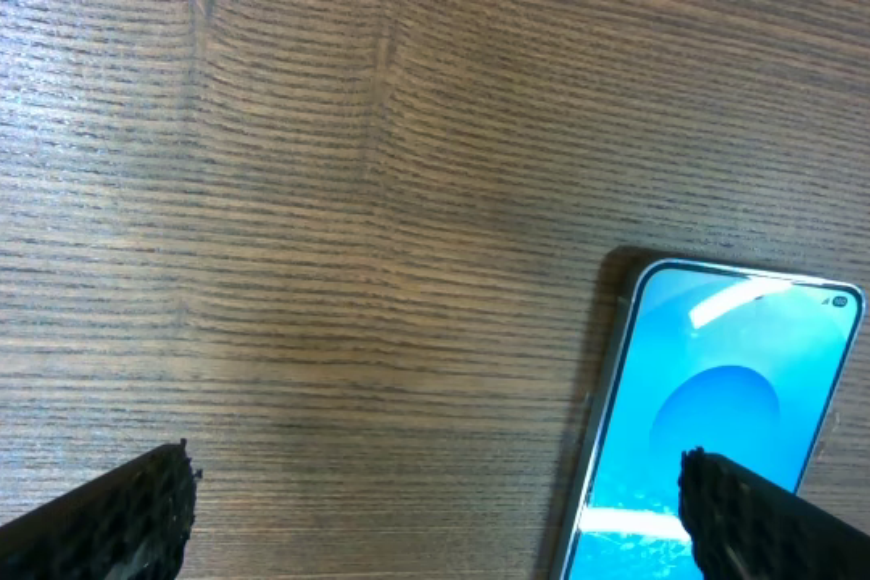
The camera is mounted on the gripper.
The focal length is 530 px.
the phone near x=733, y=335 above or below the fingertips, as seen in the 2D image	Above
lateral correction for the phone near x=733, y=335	Right
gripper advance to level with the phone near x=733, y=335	0.048 m
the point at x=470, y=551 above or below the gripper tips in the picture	Below
